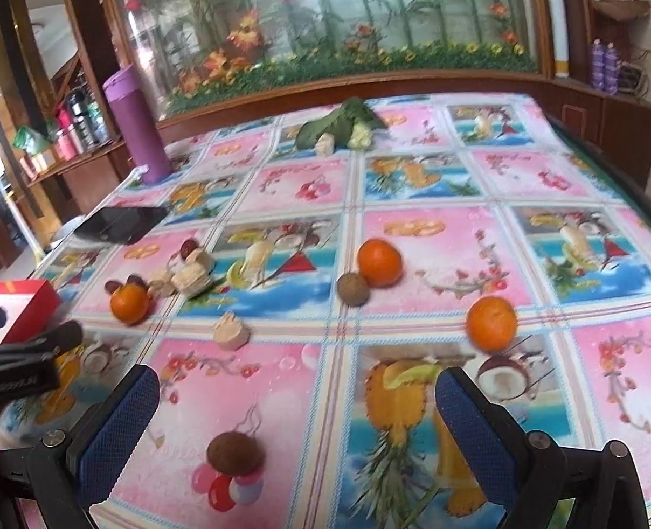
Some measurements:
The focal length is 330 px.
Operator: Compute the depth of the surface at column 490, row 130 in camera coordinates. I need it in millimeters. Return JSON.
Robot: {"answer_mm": 441}
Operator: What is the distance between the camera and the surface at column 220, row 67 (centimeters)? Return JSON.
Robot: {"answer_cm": 115.9}
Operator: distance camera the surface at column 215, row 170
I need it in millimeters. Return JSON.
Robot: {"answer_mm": 496}
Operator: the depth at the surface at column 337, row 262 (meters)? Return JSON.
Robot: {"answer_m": 0.262}
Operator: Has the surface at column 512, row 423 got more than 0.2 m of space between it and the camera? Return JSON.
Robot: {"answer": false}
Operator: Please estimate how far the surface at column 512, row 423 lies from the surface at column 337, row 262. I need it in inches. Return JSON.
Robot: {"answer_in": 8.0}
